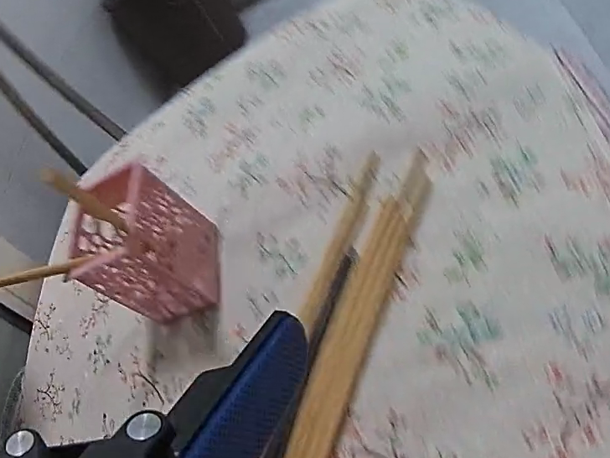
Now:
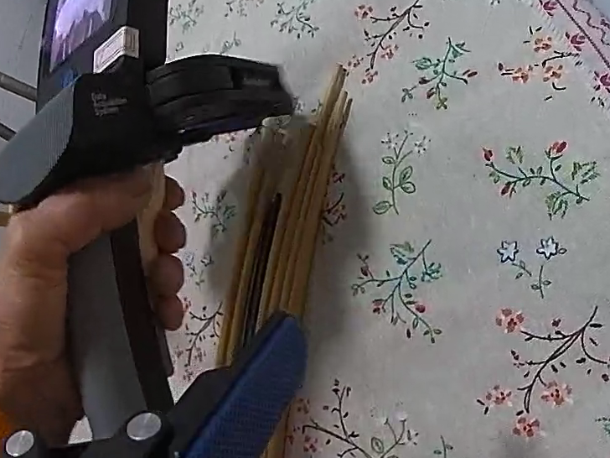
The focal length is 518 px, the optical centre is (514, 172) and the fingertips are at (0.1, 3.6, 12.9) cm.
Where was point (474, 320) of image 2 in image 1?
[525, 371]
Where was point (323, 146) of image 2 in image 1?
[400, 217]
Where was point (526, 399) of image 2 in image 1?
[564, 437]
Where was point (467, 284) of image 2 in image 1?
[522, 342]
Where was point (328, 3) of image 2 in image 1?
[414, 96]
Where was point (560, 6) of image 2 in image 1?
out of view
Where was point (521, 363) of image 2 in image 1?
[562, 408]
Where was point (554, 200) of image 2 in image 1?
[600, 284]
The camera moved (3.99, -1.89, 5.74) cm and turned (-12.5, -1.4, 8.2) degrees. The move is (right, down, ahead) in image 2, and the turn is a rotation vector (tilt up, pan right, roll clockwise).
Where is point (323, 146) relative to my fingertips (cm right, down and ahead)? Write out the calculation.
Same point in image 1: (400, 217)
Lens distortion: too large to triangulate
Estimated depth ≈ 27.2 cm
Right of the camera ≈ -10.6 cm
Down from the camera ≈ -1.4 cm
From the fingertips = (right, down, depth) - fingertips = (-10.6, -1.4, 27.2) - (0.1, 3.6, 12.9) = (-10.7, -5.0, 14.3) cm
Would closing now pinch that exact spot? no
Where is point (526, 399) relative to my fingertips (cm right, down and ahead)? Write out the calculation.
Same point in image 1: (564, 437)
Lens distortion: too large to triangulate
Estimated depth ≈ 19.3 cm
Right of the camera ≈ 0.5 cm
Down from the camera ≈ 9.1 cm
From the fingertips = (right, down, depth) - fingertips = (0.5, 9.1, 19.3) - (0.1, 3.6, 12.9) = (0.4, 5.5, 6.4) cm
Would closing now pinch that exact spot? no
